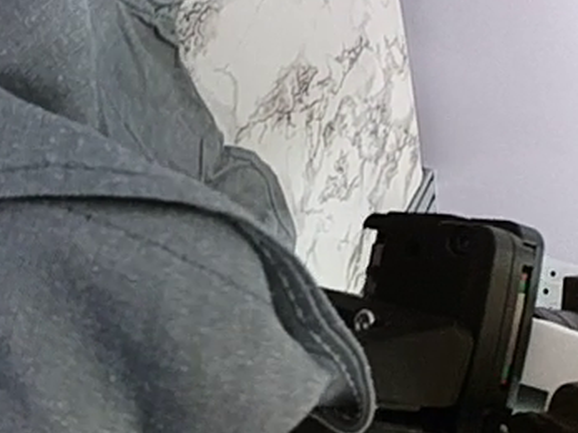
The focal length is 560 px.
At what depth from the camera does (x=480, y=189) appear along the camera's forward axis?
757mm

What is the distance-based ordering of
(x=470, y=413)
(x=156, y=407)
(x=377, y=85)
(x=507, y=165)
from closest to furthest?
(x=156, y=407)
(x=470, y=413)
(x=377, y=85)
(x=507, y=165)

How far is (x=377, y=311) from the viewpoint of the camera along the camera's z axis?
13.5 centimetres

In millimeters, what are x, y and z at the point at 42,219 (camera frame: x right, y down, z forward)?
(-36, 1, 76)

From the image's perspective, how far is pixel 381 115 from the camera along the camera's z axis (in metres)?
0.567

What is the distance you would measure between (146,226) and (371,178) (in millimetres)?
471

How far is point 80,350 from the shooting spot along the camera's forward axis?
7.2 cm

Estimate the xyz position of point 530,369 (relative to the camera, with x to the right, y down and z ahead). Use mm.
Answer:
(66, 41, 140)

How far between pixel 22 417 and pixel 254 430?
32mm

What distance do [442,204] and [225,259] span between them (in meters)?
0.749

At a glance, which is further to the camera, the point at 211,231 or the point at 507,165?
the point at 507,165

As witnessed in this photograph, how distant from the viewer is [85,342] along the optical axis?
73mm

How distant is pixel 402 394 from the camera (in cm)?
12.1

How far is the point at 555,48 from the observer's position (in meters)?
0.632

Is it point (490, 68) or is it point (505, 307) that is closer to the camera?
point (505, 307)

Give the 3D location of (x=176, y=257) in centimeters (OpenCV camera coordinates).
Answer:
(-1.6, 0.6, 7.8)

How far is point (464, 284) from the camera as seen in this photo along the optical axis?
13.4 cm

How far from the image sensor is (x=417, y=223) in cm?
15.4

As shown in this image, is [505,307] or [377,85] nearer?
[505,307]

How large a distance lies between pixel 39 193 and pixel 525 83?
0.706 meters

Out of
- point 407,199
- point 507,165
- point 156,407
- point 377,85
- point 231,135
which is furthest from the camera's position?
point 507,165

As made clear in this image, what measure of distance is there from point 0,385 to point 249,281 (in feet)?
0.128
